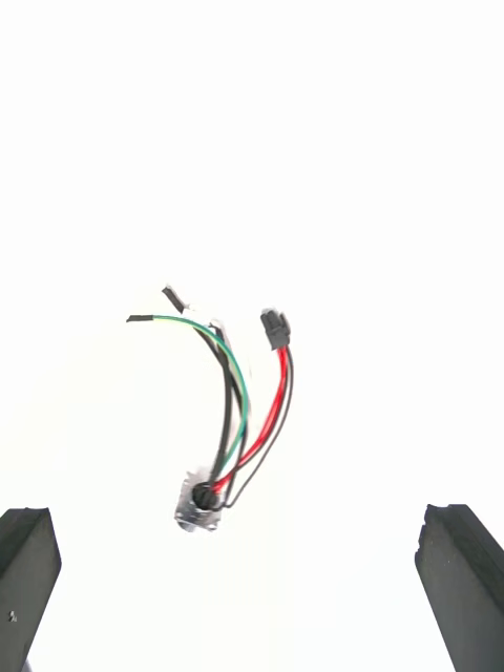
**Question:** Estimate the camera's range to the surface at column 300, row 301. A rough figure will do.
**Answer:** About 0.27 m.

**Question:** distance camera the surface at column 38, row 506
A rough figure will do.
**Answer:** About 0.32 m.

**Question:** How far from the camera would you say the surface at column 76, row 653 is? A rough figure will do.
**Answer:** About 0.33 m.

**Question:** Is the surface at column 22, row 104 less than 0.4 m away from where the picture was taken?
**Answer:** Yes.

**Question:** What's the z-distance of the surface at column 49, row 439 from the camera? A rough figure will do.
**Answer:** About 0.31 m.

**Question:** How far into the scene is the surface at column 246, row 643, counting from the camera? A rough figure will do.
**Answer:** About 0.31 m.

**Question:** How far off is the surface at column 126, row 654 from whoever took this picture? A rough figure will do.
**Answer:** About 0.33 m.

